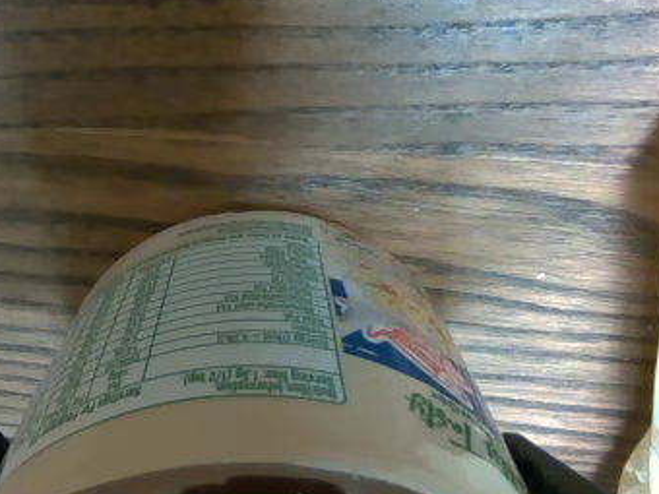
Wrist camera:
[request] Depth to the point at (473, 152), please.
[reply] Approximately 10.3 cm.
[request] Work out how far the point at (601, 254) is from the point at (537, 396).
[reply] Somewhere around 3.0 cm.
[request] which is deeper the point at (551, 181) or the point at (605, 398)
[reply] The point at (605, 398), I'd say.
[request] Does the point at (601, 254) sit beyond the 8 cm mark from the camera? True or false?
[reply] True
